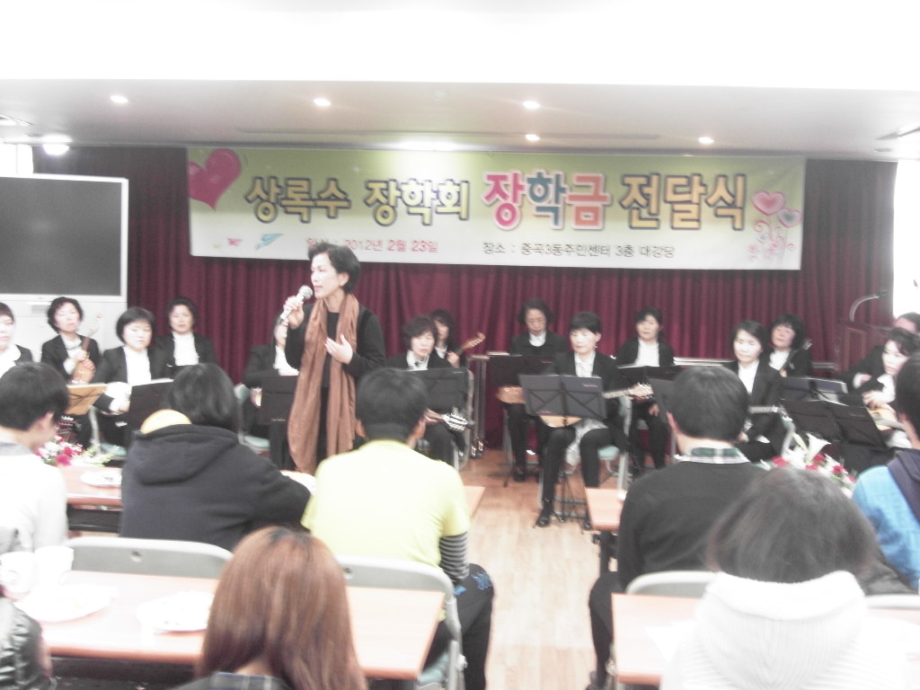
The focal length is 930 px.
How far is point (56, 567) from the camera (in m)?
2.355
